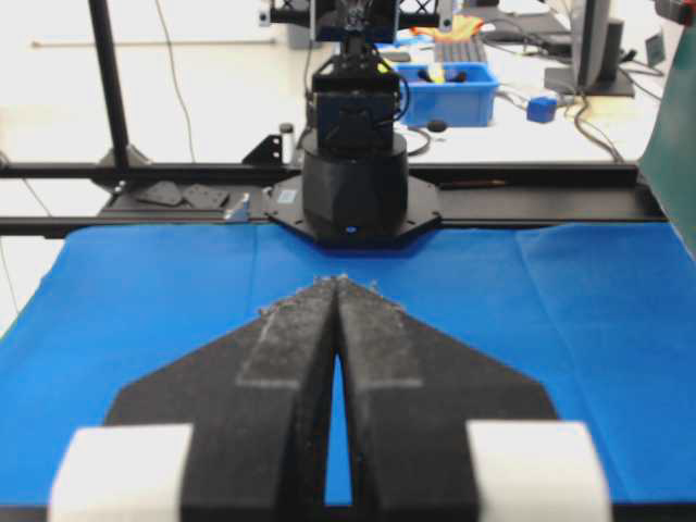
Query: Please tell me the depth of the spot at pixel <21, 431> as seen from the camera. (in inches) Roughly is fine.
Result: 18 inches
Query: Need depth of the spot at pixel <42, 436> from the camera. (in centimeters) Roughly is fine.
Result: 46 centimeters
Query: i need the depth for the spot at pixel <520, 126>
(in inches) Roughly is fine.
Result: 45 inches
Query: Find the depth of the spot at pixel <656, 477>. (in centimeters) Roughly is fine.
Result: 43 centimeters
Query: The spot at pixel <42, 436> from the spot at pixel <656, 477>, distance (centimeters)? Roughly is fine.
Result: 39 centimeters
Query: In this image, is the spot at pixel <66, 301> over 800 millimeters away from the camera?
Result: No
